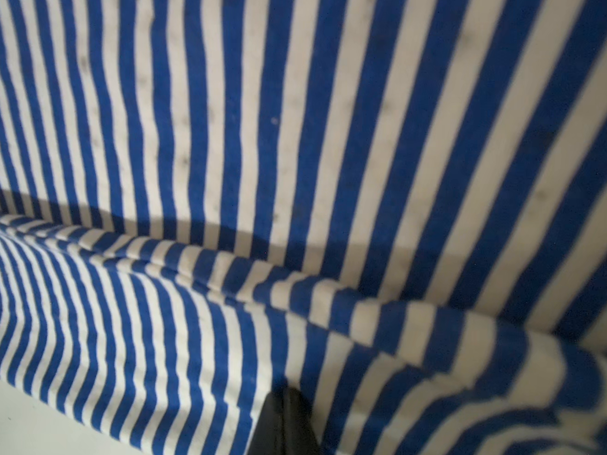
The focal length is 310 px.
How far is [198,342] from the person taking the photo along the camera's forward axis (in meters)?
0.097

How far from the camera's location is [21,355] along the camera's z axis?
0.445 feet

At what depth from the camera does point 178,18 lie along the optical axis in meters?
0.067

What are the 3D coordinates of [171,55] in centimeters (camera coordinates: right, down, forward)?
(-3.1, -3.8, 7.1)

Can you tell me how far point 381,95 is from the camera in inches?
2.48

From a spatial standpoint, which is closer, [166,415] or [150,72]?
[150,72]

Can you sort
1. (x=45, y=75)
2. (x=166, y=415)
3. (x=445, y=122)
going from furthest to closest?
(x=166, y=415) → (x=45, y=75) → (x=445, y=122)

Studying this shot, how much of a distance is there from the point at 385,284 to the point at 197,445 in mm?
95

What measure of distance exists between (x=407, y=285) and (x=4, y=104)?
0.128m

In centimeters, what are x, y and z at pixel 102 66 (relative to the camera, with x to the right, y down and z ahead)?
(-5.2, -3.9, 7.7)

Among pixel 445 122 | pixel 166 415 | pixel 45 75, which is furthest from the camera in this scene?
pixel 166 415

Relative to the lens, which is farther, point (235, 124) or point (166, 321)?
point (166, 321)

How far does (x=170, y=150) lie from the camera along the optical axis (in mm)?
80

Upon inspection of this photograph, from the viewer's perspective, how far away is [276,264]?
0.084 m

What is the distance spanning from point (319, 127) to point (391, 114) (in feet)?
0.049

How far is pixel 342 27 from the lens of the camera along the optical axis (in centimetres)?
6.0

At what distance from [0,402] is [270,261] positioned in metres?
0.238

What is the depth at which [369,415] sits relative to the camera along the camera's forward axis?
84mm

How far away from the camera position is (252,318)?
8.6cm

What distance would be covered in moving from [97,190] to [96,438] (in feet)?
0.469

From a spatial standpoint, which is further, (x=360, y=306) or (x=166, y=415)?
(x=166, y=415)

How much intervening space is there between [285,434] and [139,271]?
0.061 meters

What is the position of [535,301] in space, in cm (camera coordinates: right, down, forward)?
(4.8, 1.5, 6.8)
